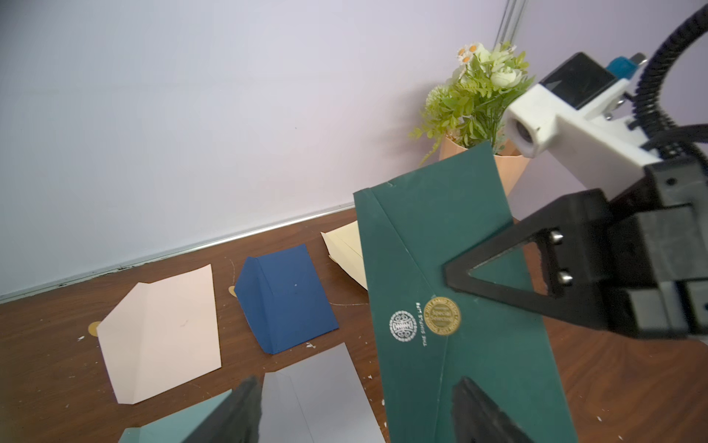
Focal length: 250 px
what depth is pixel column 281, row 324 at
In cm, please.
around 42.2 centimetres
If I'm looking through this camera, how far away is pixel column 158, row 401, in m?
around 0.338 metres
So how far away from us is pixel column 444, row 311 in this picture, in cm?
around 16.8 centimetres
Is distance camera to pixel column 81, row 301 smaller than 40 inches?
yes
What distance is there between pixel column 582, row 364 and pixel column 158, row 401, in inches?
around 25.0 inches
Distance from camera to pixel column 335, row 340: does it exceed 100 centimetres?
no
